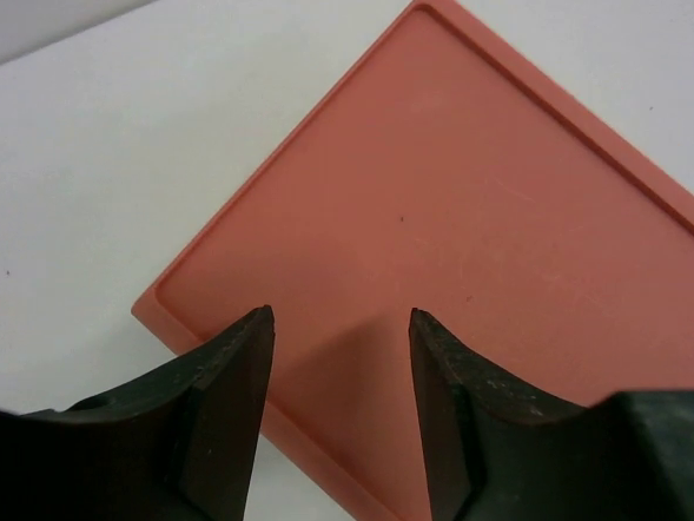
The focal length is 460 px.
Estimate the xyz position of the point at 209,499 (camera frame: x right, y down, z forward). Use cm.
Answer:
(-2.6, 4.6, 8.9)

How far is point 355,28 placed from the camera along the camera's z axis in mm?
344

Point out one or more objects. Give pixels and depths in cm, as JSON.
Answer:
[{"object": "orange square plastic box", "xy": [475, 212], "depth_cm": 18.3}]

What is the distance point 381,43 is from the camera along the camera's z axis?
0.186 m

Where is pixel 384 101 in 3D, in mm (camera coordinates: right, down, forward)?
(15, -64, 187)

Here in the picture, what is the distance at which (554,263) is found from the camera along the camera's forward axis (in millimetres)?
181

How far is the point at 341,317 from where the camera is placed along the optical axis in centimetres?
18.0

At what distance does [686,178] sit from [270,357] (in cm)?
33.9

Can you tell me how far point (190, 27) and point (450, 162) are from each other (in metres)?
0.265

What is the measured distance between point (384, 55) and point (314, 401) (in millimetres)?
141

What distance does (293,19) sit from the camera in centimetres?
34.6

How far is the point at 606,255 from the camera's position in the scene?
0.181 meters

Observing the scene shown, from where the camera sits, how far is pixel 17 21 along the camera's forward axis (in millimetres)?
325

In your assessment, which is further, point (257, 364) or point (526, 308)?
point (526, 308)

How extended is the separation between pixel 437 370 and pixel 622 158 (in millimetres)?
142

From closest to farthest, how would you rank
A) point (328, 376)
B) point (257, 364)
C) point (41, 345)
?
point (257, 364) < point (328, 376) < point (41, 345)

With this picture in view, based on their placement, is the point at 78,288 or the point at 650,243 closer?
the point at 650,243

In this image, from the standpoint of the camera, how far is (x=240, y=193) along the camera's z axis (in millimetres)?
182
